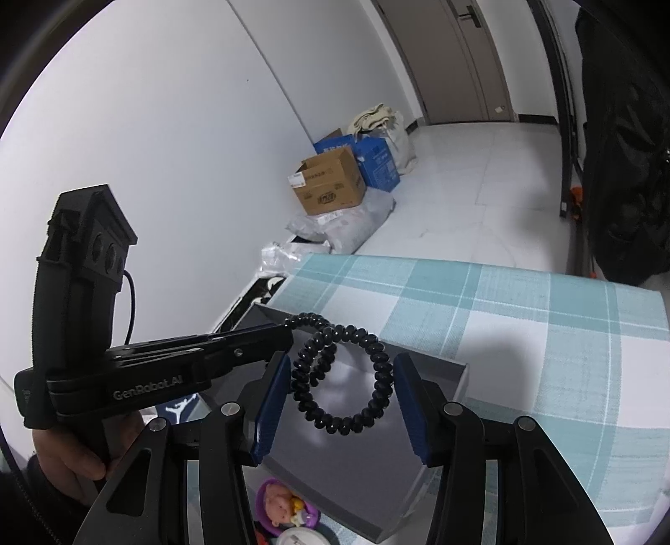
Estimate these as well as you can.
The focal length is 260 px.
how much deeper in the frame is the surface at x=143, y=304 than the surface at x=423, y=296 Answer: Something like 48.1 centimeters.
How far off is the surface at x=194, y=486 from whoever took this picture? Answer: I'd say 16.8 centimeters.
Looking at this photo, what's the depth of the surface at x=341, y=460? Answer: It's about 15.5 centimeters away.
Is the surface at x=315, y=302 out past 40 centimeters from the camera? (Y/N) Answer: N.
